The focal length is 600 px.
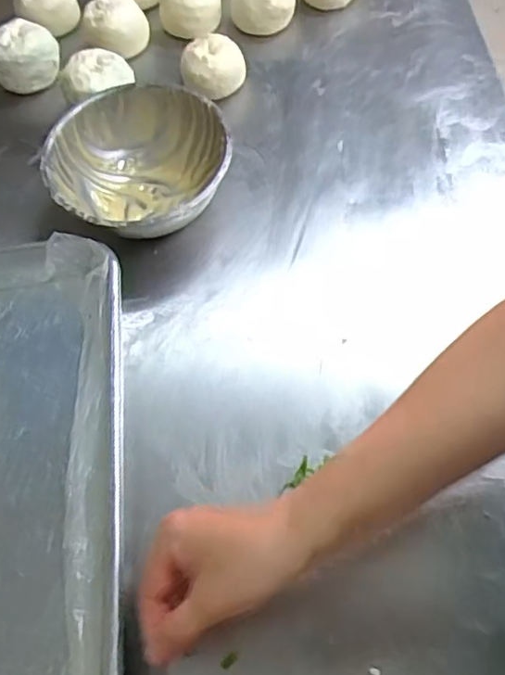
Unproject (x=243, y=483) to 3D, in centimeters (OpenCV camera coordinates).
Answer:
(-0.7, 11.1, 46.2)

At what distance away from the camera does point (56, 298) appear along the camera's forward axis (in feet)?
1.805

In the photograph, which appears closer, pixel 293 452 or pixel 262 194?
pixel 293 452

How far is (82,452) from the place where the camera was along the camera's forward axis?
0.476m

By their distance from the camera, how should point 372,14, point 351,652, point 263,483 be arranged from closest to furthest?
point 351,652, point 263,483, point 372,14

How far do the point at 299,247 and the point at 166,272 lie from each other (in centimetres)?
12.9

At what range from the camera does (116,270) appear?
51.2 centimetres

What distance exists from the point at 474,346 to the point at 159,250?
1.079ft

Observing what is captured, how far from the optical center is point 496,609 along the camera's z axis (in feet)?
1.356

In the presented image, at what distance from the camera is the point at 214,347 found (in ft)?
1.738

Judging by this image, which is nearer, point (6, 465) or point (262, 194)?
point (6, 465)

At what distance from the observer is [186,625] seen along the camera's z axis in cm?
34.4

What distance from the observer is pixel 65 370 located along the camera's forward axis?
20.42 inches

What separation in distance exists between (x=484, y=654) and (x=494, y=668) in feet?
0.033

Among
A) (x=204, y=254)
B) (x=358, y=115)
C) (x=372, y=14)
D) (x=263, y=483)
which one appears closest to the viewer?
(x=263, y=483)

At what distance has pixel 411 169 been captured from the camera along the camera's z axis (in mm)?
593

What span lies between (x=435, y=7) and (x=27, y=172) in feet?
1.660

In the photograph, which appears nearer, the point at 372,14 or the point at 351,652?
the point at 351,652

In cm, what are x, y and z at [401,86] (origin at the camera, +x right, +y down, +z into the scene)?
(16.2, -27.3, 64.7)

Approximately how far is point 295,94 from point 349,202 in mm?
161

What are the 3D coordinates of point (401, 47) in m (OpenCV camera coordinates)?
(0.169, -0.328, 0.673)

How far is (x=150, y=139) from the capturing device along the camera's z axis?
0.605 meters

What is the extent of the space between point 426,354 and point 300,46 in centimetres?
40.1
